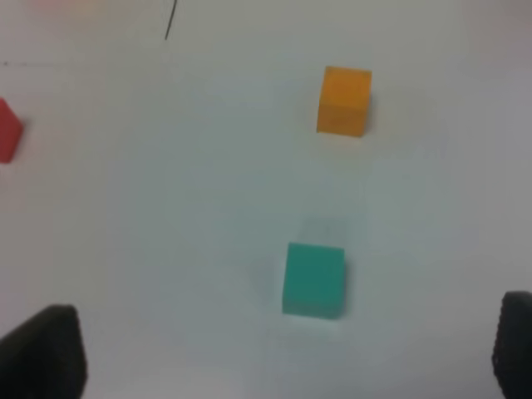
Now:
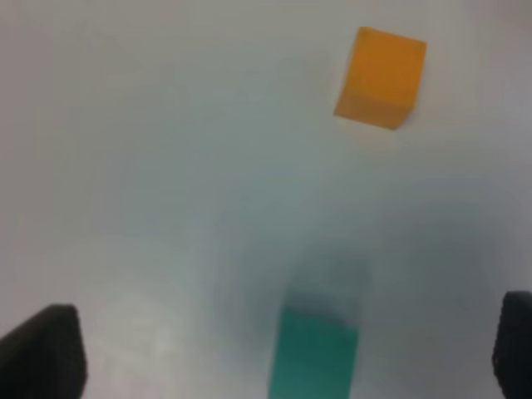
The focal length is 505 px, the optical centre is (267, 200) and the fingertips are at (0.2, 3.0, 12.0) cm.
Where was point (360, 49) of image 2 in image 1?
[327, 79]
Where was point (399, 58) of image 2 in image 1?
[354, 81]
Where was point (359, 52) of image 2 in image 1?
[327, 80]
